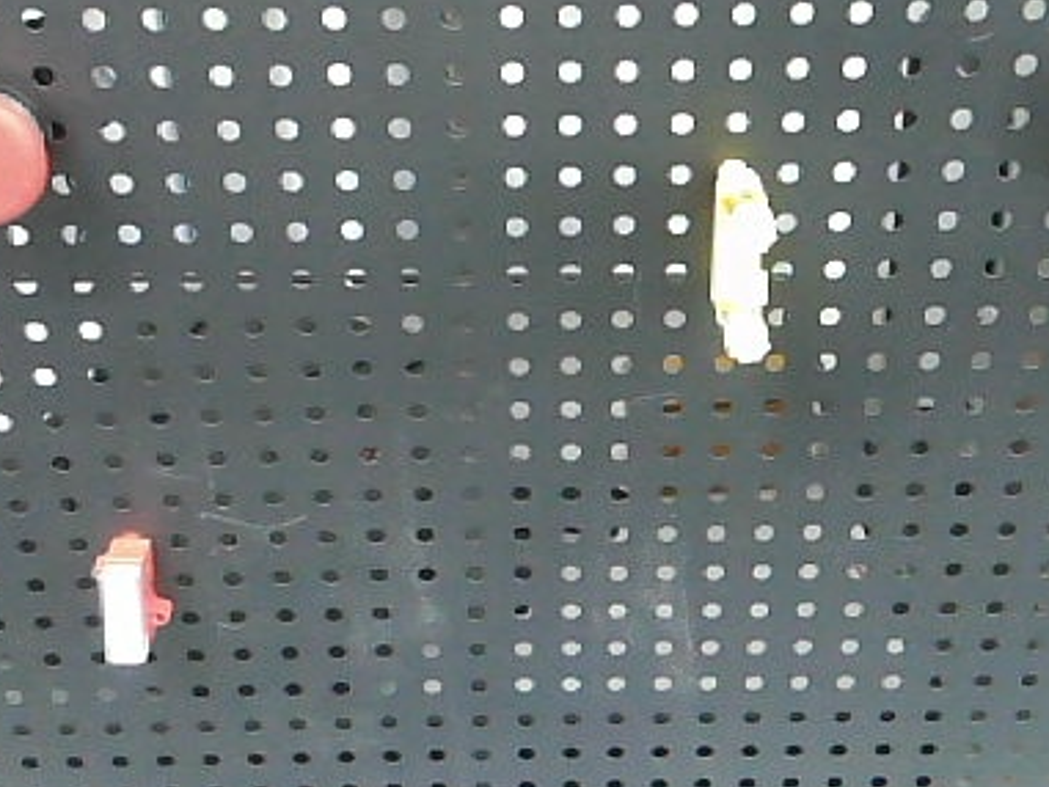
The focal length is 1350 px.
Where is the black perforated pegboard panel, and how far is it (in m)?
(342, 276), 0.399 m
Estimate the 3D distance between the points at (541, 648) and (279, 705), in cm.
9.5
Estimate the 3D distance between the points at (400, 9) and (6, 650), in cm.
26.3
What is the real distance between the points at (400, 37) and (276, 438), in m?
0.136
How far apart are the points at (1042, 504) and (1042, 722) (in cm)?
9.3
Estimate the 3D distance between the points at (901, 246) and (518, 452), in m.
0.134
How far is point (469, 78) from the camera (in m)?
0.375
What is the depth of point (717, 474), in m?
0.432
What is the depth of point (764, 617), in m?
0.457
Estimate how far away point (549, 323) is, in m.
0.411
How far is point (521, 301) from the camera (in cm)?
40.7
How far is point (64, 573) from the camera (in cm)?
44.6
